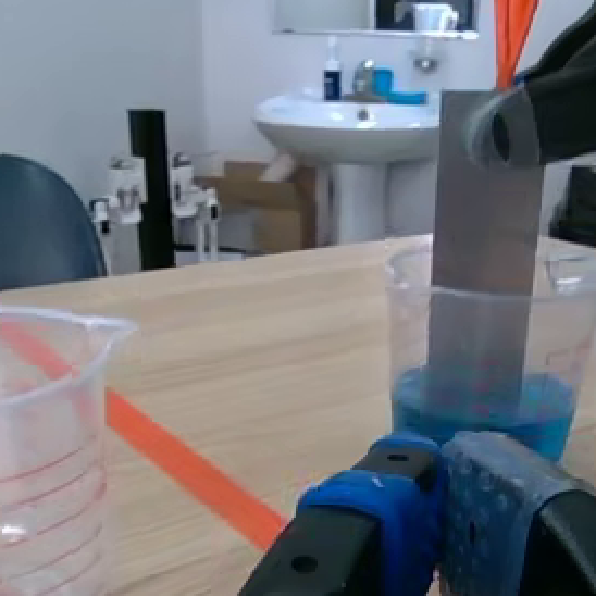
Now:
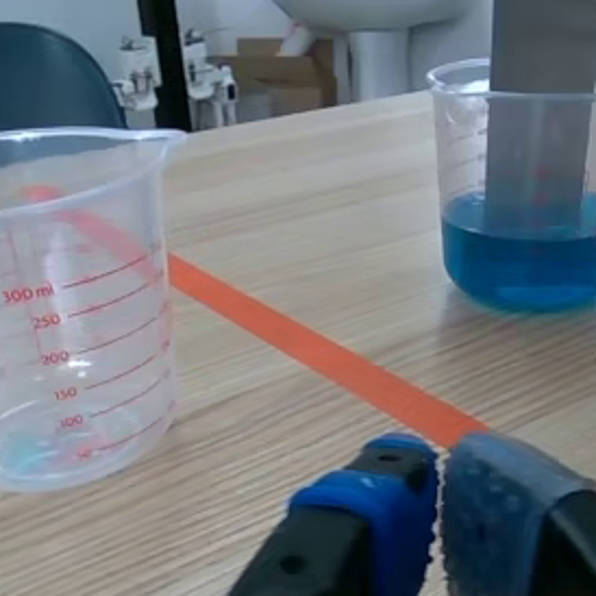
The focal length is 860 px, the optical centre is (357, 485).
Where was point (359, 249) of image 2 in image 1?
[313, 408]
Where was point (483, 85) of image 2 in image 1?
[429, 279]
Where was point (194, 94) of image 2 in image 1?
[178, 213]
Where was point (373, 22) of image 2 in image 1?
[354, 156]
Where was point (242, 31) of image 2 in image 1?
[230, 155]
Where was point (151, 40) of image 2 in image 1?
[140, 161]
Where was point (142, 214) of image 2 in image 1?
[80, 409]
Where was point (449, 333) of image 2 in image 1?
hidden
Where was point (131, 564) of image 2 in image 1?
out of view
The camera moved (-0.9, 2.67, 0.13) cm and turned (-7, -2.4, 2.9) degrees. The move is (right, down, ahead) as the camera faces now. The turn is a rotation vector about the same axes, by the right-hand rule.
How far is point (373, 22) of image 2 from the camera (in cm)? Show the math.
Same point in image 1: (354, 156)
Lens distortion: small
Without the rotation = (354, 156) rotated by (7, 2.4, -2.9) degrees = (371, 29)
Shift in y = 29 - 22 = 7 px, too small to triangulate
Depth ≈ 224.0 cm
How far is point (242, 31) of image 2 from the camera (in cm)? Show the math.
Same point in image 1: (230, 155)
Lens distortion: small
Without the rotation = (230, 155) rotated by (7, 2.4, -2.9) degrees = (240, 37)
Shift in y = 37 - 31 = 6 px, too small to triangulate
Depth ≈ 242.1 cm
